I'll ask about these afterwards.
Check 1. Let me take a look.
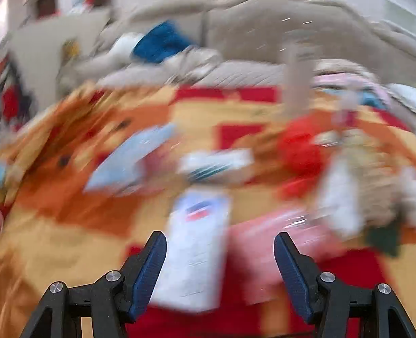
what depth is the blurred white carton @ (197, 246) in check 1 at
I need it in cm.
16.2 cm
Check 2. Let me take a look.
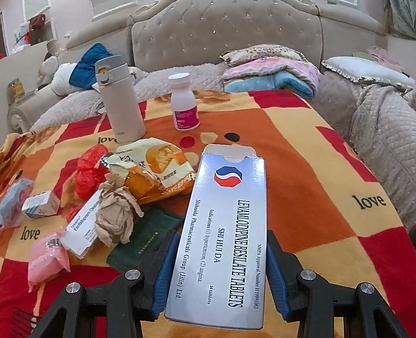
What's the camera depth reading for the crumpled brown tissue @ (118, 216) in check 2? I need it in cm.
19.2 cm
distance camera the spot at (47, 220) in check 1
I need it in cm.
19.9 cm
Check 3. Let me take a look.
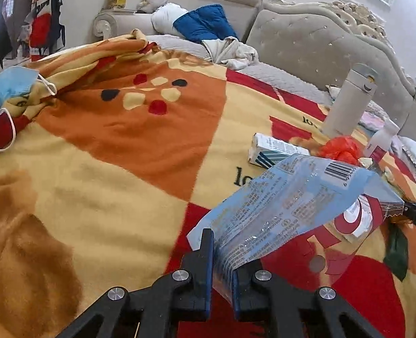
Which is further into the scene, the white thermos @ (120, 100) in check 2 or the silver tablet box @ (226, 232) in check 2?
the white thermos
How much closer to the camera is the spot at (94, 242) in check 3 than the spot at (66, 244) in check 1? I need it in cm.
4.9 cm
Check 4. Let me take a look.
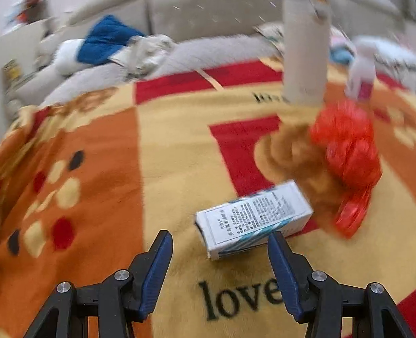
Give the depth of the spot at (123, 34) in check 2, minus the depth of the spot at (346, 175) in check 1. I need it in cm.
118.4 cm
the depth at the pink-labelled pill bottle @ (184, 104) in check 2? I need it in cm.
37.0 cm
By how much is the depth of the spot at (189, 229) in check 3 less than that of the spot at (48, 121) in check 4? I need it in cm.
16.5 cm
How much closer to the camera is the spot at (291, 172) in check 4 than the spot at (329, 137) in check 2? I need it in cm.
16.1 cm
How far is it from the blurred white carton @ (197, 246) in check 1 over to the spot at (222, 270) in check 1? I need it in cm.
2.9 cm
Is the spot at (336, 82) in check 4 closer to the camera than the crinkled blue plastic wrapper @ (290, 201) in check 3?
no
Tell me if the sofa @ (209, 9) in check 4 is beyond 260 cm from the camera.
no
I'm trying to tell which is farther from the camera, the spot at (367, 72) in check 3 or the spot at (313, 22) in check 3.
the spot at (313, 22) in check 3
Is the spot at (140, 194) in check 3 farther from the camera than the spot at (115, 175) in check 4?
no
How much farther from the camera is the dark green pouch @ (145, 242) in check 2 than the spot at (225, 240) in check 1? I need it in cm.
2.7 cm
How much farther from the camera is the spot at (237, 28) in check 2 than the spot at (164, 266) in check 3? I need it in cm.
110.0 cm
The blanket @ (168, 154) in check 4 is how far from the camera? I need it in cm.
21.4 cm
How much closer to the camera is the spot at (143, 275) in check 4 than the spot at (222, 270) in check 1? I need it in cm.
8.3 cm
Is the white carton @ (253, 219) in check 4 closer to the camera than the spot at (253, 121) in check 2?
yes
